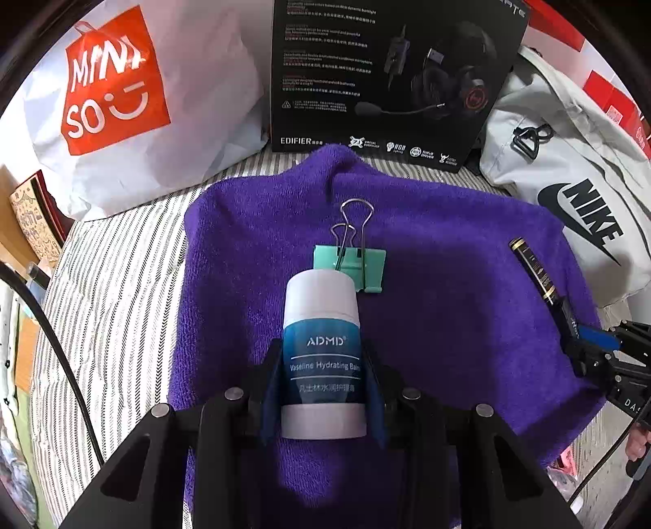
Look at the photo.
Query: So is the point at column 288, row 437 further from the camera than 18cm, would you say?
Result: No
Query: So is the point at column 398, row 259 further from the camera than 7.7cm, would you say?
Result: Yes
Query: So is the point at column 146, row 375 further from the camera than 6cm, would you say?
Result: Yes
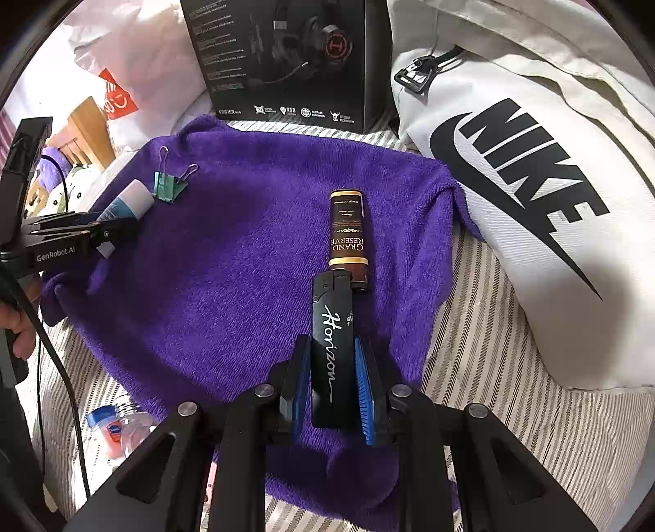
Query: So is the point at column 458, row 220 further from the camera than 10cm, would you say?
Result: Yes
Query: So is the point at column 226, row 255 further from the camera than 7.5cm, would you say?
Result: Yes
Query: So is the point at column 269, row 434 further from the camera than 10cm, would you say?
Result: No
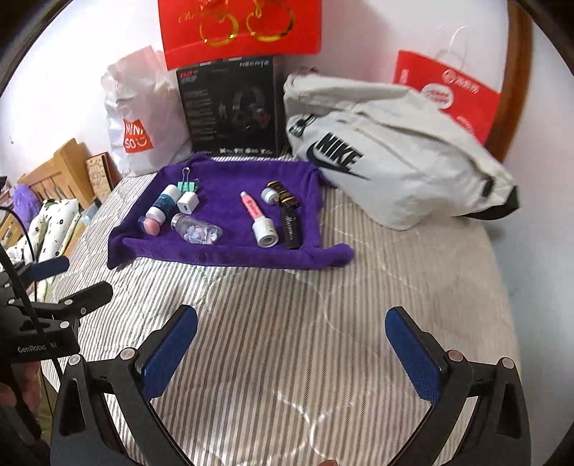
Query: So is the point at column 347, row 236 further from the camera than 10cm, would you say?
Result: Yes
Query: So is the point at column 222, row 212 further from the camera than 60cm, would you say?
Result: No
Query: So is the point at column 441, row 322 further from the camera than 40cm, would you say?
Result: No
